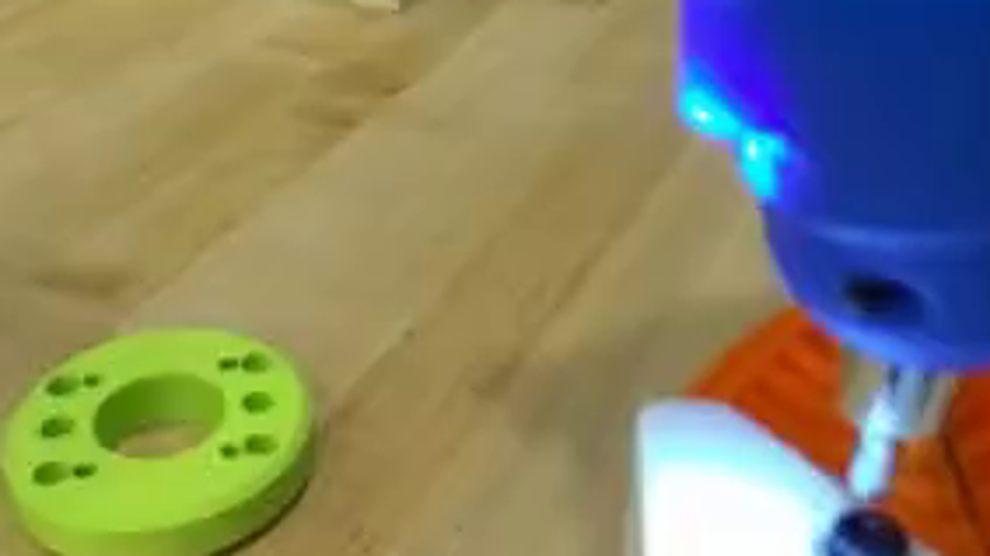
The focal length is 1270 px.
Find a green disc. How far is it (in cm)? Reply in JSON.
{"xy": [155, 456], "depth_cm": 38.6}
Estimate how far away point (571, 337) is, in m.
0.450
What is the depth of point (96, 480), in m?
0.354
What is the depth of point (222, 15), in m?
0.658
